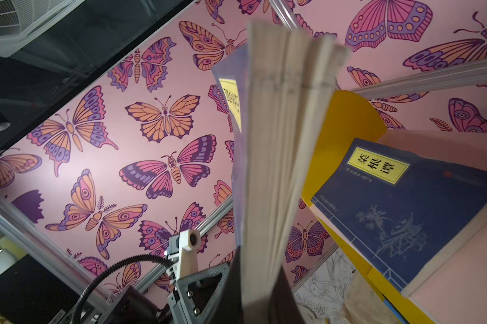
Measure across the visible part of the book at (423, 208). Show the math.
True size ≈ 18.5 cm
Edge pixels: (352, 142), (463, 245)
Size in pixels = √((463 - 352)² + (245 - 142)²) = 151 px
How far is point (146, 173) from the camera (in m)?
0.657
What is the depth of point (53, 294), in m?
0.665
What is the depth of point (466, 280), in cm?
15.6
